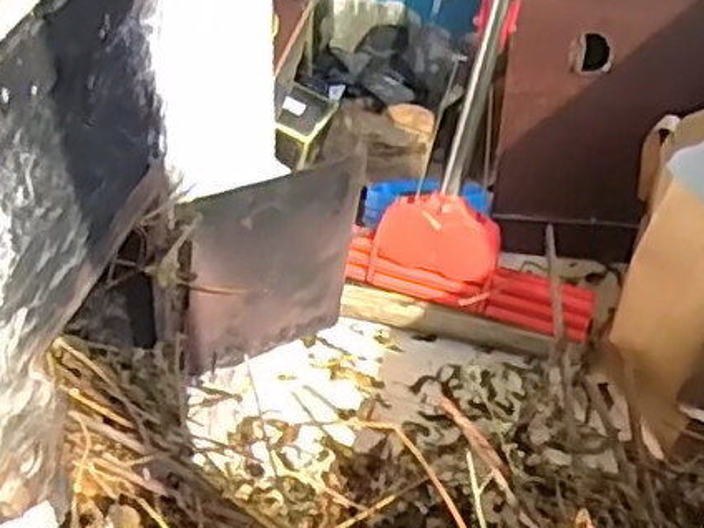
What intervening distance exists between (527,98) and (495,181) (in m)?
0.117

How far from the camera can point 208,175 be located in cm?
96.9

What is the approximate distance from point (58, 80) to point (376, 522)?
56.6 centimetres

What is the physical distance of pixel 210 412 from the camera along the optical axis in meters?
1.027

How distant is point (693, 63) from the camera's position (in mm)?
1187

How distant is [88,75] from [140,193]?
114 mm

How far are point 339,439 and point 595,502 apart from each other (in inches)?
12.38

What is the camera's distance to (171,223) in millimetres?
755

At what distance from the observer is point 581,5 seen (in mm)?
1173

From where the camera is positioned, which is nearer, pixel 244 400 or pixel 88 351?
pixel 88 351

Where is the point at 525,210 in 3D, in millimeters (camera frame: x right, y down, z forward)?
(229, -71, 1275)

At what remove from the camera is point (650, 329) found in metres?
0.988

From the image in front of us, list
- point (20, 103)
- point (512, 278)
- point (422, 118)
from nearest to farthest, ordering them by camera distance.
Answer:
point (20, 103) < point (512, 278) < point (422, 118)

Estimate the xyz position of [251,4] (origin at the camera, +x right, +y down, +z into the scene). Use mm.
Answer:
(-100, -258, 943)

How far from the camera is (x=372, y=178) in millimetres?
1312

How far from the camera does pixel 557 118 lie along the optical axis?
4.034ft

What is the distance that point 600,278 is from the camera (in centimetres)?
124.5

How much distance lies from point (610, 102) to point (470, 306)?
0.339 metres

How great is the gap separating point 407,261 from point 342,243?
0.852 feet

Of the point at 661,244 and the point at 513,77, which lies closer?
the point at 661,244

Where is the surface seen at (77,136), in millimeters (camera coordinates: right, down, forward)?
(-172, -80, 591)

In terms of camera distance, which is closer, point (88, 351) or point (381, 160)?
point (88, 351)

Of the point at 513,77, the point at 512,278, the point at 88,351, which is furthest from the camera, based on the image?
the point at 513,77
